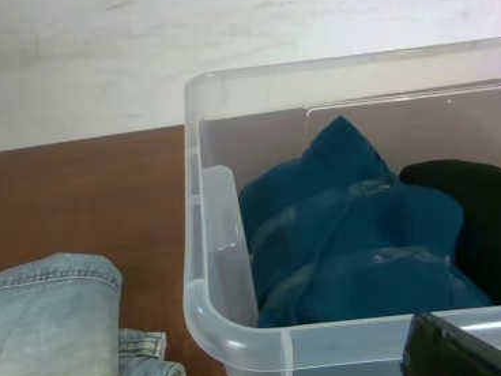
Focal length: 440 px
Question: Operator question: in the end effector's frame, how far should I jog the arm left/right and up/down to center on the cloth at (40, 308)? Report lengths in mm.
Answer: 98mm left; 124mm down

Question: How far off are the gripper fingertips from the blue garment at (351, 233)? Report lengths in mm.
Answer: approximately 201mm

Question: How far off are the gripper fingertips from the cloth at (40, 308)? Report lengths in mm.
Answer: approximately 215mm

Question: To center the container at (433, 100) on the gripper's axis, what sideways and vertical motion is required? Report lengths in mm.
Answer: 198mm right; 27mm down

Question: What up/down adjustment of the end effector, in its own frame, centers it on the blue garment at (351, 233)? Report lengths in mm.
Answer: 75mm down

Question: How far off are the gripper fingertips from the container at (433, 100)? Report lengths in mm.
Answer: approximately 350mm

